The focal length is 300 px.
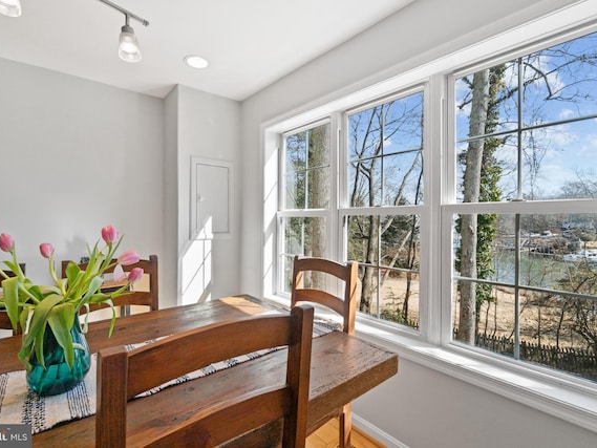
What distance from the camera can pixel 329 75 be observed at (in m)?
2.08

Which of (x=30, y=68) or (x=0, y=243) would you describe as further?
(x=30, y=68)

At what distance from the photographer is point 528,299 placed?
53.6 inches

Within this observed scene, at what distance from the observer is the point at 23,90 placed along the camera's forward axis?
2.24 meters

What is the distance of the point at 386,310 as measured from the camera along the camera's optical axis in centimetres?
190

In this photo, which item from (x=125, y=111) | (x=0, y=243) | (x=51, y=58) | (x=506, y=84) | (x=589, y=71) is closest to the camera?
(x=0, y=243)

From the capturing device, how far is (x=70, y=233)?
243 centimetres

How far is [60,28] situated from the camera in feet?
6.02

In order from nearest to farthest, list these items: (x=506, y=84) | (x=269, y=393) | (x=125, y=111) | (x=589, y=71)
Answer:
1. (x=269, y=393)
2. (x=589, y=71)
3. (x=506, y=84)
4. (x=125, y=111)

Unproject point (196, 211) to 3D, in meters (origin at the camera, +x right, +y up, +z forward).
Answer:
(-0.93, 0.11, 2.70)

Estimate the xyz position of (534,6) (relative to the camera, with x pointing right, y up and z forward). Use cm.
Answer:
(96, 88, 122)

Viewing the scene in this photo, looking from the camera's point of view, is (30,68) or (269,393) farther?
(30,68)

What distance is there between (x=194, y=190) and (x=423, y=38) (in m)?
2.05

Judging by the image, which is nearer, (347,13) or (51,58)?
(347,13)

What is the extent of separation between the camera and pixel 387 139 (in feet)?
6.38

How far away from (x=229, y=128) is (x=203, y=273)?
4.62 ft

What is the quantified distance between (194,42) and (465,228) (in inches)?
80.6

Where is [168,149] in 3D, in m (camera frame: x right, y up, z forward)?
(-1.22, 0.70, 2.77)

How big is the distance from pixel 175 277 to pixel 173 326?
1.36 m

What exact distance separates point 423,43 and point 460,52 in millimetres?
213

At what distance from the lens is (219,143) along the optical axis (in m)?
2.82

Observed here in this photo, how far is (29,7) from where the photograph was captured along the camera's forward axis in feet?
5.38

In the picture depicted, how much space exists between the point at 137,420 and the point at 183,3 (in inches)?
76.2
